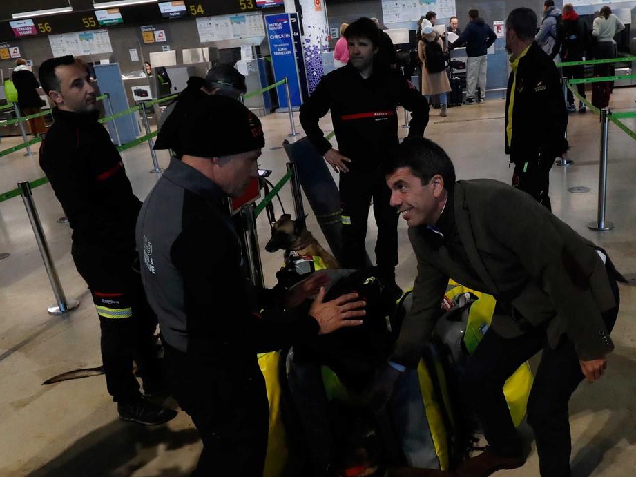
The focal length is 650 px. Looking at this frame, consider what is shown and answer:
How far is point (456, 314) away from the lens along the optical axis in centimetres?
330

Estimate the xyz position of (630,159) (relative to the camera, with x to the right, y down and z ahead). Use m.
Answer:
(4.12, -1.04, 8.25)

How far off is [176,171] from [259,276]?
7.29 feet

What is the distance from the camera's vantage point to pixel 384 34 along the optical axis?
15.5ft

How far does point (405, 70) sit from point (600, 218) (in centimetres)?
693

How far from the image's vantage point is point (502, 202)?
2354 mm

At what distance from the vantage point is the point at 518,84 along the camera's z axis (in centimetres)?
474

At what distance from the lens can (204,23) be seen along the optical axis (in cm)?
1865

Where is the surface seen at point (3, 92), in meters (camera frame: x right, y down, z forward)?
(-8.19, -3.80, 18.46)

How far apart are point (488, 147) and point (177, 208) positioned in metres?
7.89

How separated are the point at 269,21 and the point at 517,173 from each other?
10.5 meters

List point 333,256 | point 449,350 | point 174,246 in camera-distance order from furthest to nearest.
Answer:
point 333,256, point 449,350, point 174,246

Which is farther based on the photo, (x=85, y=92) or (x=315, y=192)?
(x=315, y=192)

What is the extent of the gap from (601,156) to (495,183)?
11.9 ft

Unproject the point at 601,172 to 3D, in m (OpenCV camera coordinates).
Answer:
(2.51, -0.58, 5.57)

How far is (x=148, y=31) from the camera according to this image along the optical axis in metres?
19.1

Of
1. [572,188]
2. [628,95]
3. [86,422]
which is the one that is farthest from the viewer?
[628,95]

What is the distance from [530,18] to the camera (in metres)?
4.52

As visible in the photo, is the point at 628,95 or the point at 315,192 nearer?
the point at 315,192

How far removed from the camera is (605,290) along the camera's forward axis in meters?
2.34

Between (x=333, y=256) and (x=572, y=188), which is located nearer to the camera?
(x=333, y=256)

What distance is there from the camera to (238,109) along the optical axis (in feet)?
7.18

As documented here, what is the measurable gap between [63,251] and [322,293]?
5171mm
